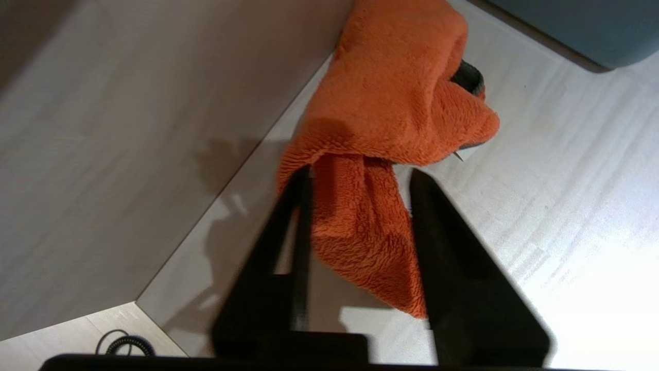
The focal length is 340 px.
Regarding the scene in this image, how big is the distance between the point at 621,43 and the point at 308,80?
0.192 meters

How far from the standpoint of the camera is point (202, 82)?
0.496 feet

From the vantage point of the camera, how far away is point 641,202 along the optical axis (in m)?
0.205

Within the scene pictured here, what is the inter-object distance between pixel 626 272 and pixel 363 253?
0.168 m

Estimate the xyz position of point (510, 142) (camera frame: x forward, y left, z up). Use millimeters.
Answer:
(220, -120, 31)

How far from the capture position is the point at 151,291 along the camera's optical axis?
0.233m

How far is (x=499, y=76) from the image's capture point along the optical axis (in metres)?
0.226

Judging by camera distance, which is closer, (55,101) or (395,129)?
(55,101)

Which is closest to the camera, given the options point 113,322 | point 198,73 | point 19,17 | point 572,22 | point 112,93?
point 19,17

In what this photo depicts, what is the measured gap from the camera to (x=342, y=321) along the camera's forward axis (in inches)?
8.61

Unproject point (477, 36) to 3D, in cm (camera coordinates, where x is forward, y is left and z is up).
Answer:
(23.2, -10.4, 10.8)

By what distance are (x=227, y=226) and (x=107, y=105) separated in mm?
129

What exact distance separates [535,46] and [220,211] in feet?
0.806

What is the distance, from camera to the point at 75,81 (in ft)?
0.339

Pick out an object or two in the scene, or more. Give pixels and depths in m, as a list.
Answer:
- cloth (391,102): 0.152 m
- worktop (566,206): 0.210 m

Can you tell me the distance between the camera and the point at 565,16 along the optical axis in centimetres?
20.2

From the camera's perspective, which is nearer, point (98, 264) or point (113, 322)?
point (98, 264)

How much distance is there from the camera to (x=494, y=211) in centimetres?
21.6
